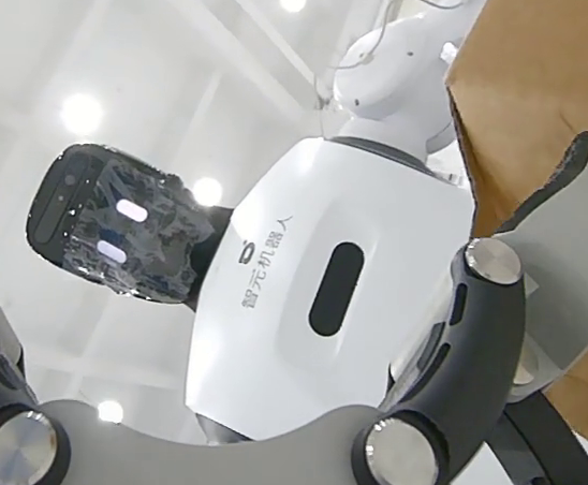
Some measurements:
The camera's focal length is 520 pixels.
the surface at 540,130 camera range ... 114 mm.
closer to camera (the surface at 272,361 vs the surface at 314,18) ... The surface at 272,361.
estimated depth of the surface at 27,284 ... 3657 mm.
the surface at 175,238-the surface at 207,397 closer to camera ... The surface at 207,397.
